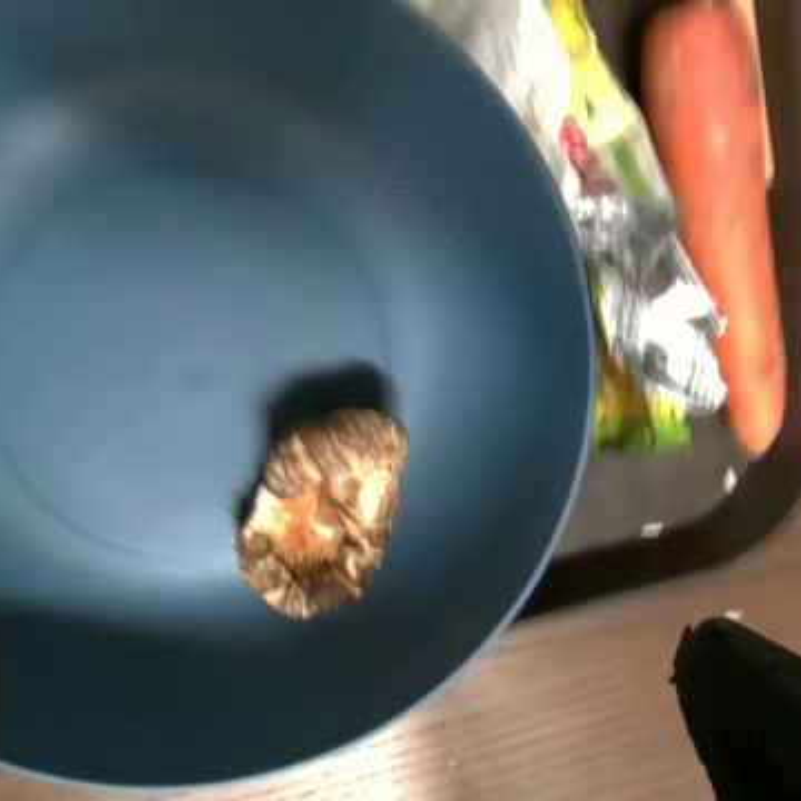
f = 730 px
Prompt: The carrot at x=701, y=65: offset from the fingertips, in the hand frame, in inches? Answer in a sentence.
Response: Getting the fingertips onto the carrot at x=701, y=65 requires moving 3.7 inches to the right, 2.7 inches up and 5.4 inches forward.

